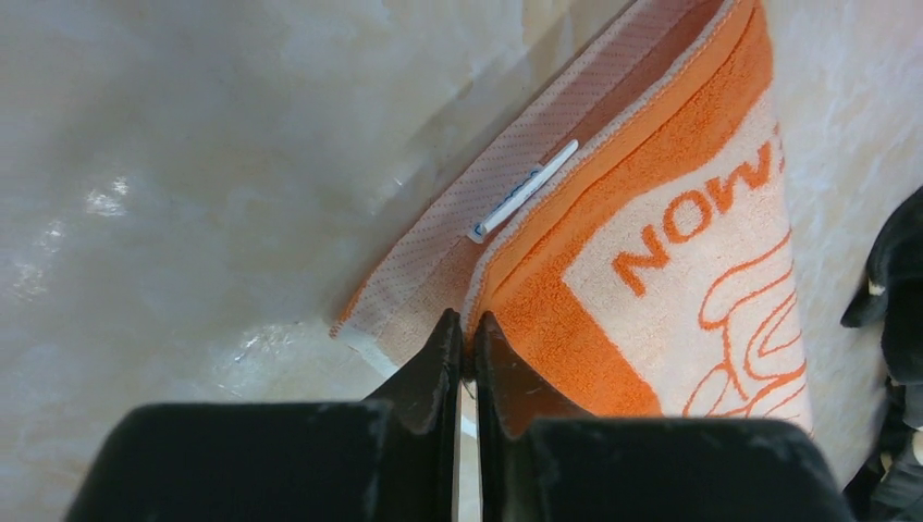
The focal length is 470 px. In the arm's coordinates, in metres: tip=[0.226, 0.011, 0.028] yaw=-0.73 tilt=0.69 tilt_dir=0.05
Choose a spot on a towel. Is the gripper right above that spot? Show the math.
Towel: pixel (629, 277)
Going straight down, the gripper lands at: (445, 300)
Error right in the image ≈ 0.089 m
Error up in the image ≈ -0.011 m, ignoring height (the point only appears above the landing spot because of the viewpoint)
Image right, in the arm's axes = (cos(yaw), sin(yaw)) = (cos(-0.73), sin(-0.73)) = (0.745, -0.667)
Image up, in the arm's axes = (-sin(yaw), cos(yaw)) = (0.667, 0.745)
Move = error right × image right + error up × image up = 0.089 × (0.745, -0.667) + (-0.011) × (0.667, 0.745) = (0.059, -0.068) m
Goal = tip + move = (0.226, 0.011) + (0.059, -0.068) = (0.285, -0.057) m
Distance to move = √(0.059² + (-0.068)²) = 0.090 m
Lined up (within 0.02 m)? 0.090 ≥ 0.02, so no
